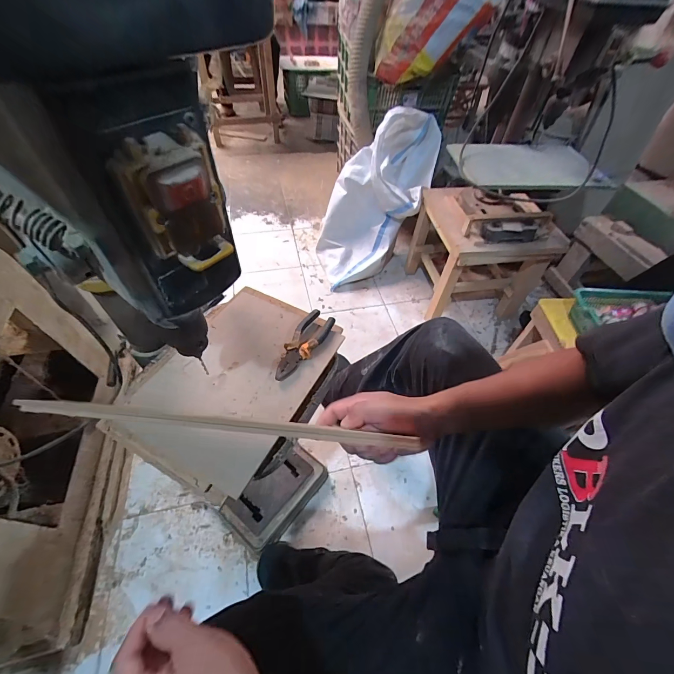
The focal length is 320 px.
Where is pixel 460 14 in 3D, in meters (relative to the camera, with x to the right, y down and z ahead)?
(0.391, -1.022, 1.010)

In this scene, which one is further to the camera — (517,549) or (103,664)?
(103,664)

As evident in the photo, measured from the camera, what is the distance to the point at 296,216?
5.634 feet

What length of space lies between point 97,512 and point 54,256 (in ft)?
2.665

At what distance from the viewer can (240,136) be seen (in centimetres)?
245.0

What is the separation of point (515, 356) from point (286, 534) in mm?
800

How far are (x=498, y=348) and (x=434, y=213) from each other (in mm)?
552

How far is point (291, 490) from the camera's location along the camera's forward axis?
0.842 metres

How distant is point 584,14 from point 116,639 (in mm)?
1539

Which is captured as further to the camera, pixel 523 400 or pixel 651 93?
pixel 651 93

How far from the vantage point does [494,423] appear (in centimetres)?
40.6

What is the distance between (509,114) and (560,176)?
2.412ft

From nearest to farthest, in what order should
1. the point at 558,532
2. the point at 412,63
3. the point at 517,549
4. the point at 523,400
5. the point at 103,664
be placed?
the point at 558,532, the point at 517,549, the point at 523,400, the point at 103,664, the point at 412,63

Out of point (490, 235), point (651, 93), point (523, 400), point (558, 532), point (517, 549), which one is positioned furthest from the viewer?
point (651, 93)

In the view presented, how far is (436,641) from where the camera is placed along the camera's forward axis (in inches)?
14.03

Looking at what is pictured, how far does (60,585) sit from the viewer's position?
2.132 ft

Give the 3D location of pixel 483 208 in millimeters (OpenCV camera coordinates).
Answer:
(465, -410, 1016)

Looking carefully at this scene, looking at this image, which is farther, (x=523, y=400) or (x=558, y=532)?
(x=523, y=400)

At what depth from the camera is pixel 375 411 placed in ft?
1.208

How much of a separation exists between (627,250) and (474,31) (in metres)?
0.903

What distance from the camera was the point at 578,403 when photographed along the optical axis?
39.4 cm

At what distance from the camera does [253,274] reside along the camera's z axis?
4.623 feet

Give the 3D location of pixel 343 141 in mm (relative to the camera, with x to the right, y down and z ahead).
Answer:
(33, -1048, 1709)
